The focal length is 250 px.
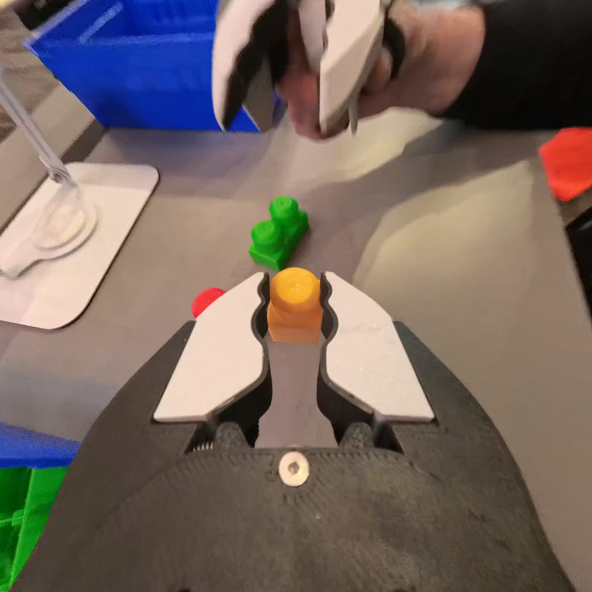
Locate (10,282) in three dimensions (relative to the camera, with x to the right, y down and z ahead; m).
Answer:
(-0.310, -0.015, 0.269)

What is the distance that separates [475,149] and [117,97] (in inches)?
17.81

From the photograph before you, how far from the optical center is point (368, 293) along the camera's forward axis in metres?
0.22

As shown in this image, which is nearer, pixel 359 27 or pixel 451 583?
pixel 451 583

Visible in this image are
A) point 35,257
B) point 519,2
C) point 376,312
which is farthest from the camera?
point 35,257

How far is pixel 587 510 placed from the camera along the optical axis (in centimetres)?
14.5

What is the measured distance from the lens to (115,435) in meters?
0.06

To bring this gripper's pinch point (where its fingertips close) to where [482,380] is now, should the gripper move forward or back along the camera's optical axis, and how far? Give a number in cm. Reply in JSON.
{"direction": "forward", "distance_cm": 3.7}

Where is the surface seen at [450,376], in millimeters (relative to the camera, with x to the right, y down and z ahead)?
(45, 23, 72)

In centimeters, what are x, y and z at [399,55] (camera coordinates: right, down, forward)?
(7.1, -16.6, 17.2)

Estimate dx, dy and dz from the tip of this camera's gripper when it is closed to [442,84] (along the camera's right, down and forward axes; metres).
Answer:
(0.136, -0.186, 0.088)

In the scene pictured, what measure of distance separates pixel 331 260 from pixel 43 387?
28.2 centimetres

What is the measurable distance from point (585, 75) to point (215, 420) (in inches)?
15.65

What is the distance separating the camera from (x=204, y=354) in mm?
79

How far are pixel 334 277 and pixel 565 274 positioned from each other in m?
0.22

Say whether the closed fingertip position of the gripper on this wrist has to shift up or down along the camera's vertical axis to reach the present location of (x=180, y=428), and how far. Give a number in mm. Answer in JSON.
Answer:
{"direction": "down", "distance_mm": 42}

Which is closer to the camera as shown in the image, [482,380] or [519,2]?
[482,380]

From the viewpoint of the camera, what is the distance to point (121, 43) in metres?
0.27

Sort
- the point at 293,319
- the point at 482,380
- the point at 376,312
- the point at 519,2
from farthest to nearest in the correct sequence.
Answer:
the point at 519,2 → the point at 482,380 → the point at 293,319 → the point at 376,312

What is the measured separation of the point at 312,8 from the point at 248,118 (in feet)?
0.64

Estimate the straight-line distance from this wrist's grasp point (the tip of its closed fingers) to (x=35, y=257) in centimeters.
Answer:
31.8

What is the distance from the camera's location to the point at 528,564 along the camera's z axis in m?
0.04

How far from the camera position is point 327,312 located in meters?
0.10

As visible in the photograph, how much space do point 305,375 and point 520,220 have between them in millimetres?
244

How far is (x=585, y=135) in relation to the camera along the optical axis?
1013mm

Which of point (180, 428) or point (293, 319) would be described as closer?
point (180, 428)

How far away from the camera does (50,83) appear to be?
2.24 meters
